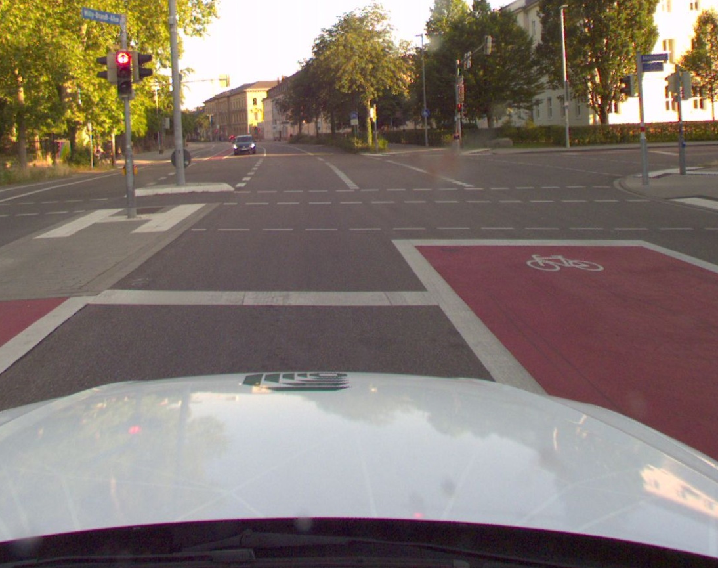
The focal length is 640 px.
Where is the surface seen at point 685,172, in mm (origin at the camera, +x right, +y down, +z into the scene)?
(9962, -3497, 20681)

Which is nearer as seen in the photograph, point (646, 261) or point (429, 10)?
point (646, 261)

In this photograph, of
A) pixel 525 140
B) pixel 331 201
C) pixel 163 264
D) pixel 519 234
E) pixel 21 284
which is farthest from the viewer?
pixel 525 140

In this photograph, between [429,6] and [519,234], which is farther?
[429,6]

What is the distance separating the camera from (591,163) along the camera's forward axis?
2625cm

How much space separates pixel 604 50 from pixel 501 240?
36.9 metres

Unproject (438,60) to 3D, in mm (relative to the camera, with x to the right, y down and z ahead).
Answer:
(6142, -16946, 48113)

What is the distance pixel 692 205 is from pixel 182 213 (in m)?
10.2

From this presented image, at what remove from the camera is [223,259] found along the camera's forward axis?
25.3 feet

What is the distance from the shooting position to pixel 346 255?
8061mm

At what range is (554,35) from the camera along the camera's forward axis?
42613mm

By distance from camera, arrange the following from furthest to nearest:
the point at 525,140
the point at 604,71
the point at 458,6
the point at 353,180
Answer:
1. the point at 458,6
2. the point at 525,140
3. the point at 604,71
4. the point at 353,180

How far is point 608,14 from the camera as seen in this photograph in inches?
1556

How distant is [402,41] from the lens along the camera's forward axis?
137 feet

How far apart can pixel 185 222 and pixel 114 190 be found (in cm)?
988

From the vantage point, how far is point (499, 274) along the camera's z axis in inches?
280

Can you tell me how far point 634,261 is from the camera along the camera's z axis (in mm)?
7963

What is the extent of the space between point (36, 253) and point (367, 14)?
3913 centimetres

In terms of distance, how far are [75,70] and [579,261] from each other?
26.1 m

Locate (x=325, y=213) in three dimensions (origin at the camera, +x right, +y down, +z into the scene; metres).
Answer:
(-0.67, -1.32, 12.13)

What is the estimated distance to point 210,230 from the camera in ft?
32.4

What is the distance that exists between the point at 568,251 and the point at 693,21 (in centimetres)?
5564

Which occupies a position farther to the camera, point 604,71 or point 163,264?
point 604,71
